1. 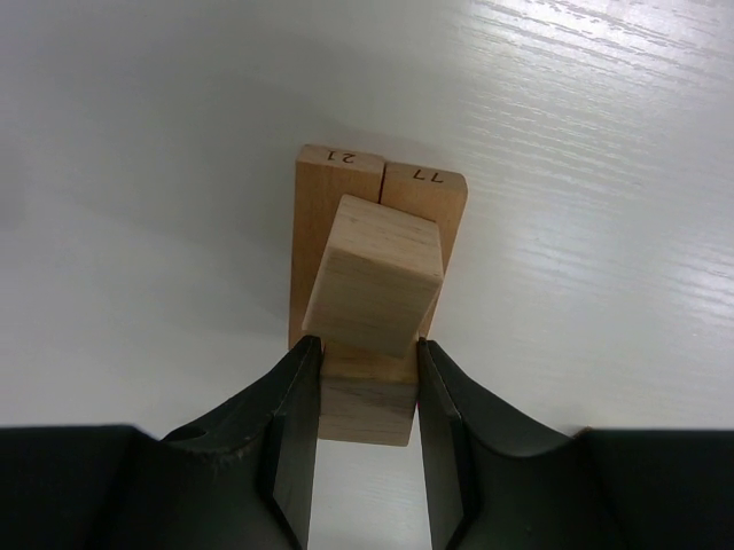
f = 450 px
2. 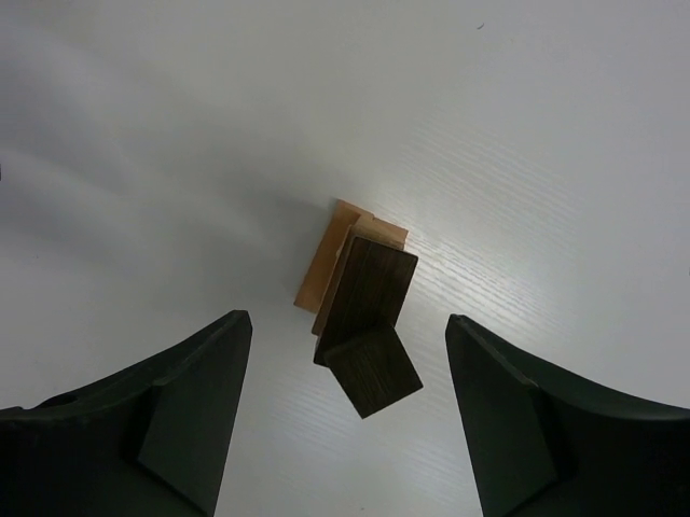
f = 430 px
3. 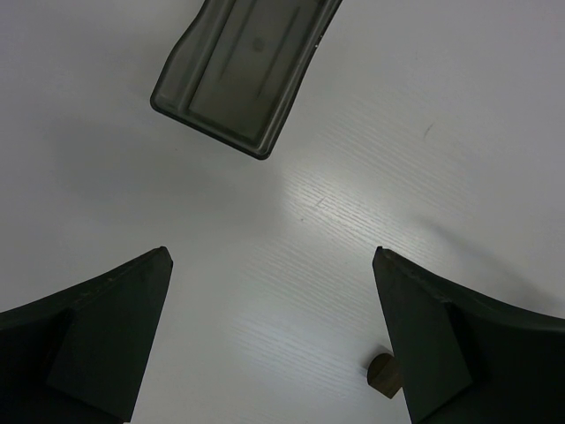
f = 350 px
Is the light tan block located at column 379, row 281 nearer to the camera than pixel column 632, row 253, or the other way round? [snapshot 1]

light tan block located at column 379, row 281

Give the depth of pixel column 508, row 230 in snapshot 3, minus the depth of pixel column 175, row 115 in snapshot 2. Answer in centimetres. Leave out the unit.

5

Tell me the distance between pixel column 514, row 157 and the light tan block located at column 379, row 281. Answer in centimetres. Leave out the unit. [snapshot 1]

6

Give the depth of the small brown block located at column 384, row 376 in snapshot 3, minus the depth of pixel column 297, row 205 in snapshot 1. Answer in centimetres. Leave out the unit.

18

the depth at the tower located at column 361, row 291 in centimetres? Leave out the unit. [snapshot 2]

18

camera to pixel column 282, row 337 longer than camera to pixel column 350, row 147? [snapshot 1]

yes

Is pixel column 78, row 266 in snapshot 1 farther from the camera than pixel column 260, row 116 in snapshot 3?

no

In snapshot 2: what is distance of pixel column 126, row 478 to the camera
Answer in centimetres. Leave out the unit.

7

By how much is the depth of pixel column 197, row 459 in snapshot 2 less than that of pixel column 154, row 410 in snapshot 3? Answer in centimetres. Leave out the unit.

21

